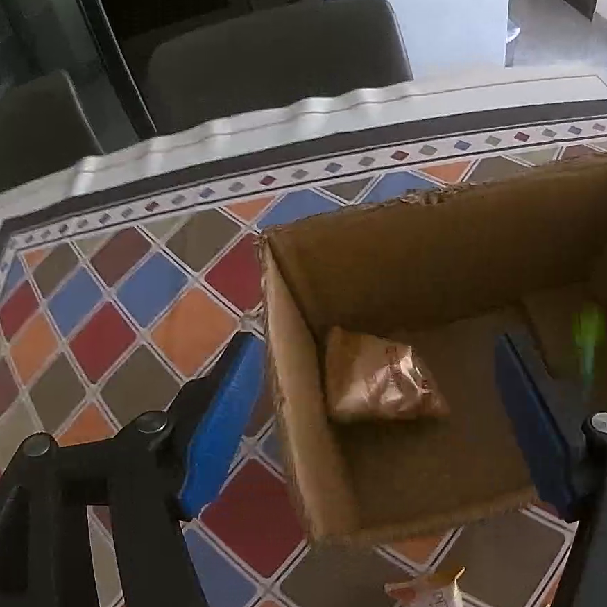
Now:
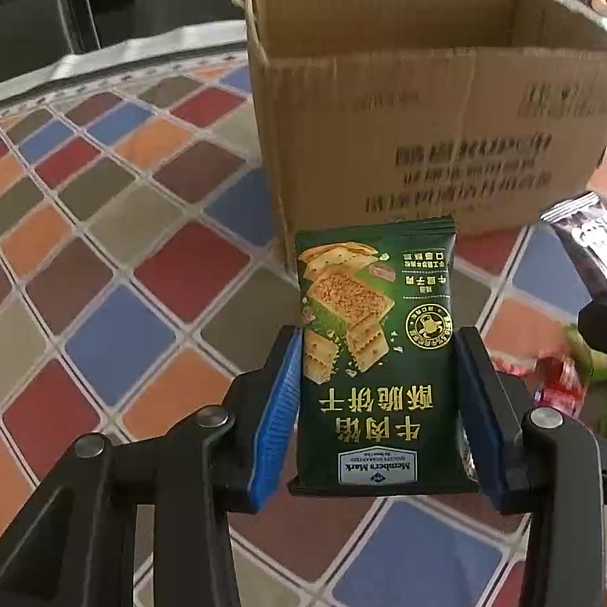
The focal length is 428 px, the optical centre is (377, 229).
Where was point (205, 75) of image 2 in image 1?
[242, 211]
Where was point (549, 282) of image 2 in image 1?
out of view
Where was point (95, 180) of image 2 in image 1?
[136, 380]
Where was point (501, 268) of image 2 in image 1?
hidden
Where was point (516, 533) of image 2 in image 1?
out of view
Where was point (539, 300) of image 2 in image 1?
out of view
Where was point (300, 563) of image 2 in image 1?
out of view
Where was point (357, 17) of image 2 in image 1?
[426, 243]
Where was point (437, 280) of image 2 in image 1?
out of view
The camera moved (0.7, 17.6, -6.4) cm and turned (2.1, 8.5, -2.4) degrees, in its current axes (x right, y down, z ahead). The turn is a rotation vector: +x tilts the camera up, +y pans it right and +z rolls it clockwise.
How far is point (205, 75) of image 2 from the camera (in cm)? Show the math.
Match in image 1: (242, 211)
Lens distortion: too large to triangulate
Depth ≈ 46.4 cm
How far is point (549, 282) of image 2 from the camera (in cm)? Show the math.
Match in image 1: out of view, so can't triangulate
Depth ≈ 28.5 cm
